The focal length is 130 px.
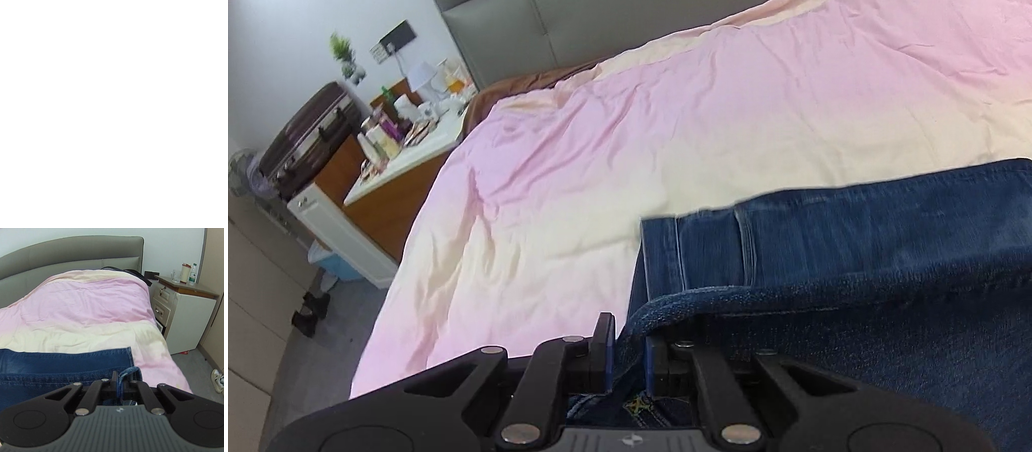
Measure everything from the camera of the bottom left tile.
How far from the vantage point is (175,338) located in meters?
1.170

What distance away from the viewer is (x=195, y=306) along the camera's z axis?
3.222 ft

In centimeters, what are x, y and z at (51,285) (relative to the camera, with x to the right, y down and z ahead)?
(-40.6, -36.3, 73.4)

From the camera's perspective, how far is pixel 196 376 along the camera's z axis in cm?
109.2

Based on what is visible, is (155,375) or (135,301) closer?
(155,375)

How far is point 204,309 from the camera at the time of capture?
1.025 metres

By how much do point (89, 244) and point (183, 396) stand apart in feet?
3.709

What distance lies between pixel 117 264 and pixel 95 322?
0.619 meters

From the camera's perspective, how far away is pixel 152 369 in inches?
16.61

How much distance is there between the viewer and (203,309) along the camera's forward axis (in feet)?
3.373

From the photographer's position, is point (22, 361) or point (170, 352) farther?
point (170, 352)

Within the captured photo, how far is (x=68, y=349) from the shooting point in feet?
1.563

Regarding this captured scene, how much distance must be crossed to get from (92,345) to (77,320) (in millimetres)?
184

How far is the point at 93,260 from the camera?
89.2cm

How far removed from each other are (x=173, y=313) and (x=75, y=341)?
2.753 feet

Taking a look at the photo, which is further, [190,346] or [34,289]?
[190,346]

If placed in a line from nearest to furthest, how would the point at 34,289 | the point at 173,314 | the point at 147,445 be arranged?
the point at 147,445 < the point at 34,289 < the point at 173,314

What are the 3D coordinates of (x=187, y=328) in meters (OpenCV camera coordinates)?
(0.743, -0.123, 1.125)

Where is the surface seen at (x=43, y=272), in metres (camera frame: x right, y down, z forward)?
(-0.564, -0.545, 0.833)

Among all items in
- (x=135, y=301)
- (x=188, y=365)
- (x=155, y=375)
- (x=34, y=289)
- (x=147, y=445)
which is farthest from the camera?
(x=188, y=365)

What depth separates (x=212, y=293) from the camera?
0.949m

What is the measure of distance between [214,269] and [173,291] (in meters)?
0.760

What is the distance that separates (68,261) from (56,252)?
0.143 meters
